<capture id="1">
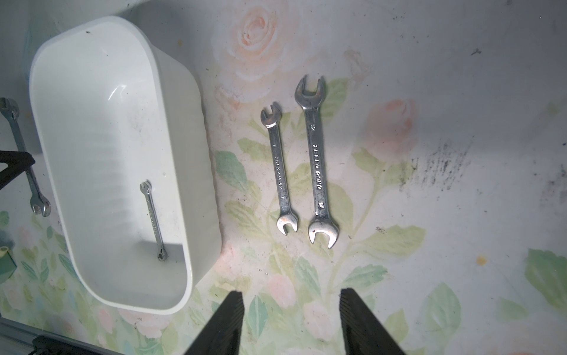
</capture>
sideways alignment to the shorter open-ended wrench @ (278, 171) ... 0.3 inches to the left
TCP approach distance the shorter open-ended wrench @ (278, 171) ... 4.8 inches
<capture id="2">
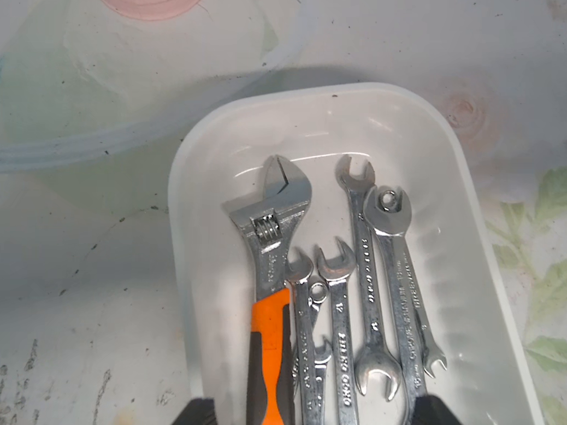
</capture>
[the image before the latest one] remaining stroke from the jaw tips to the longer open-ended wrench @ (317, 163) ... 4.5 inches
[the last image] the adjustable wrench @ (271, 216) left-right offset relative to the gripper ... 1.2 inches to the left
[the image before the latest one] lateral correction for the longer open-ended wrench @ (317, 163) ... right
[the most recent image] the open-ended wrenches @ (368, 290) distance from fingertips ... 6.3 inches
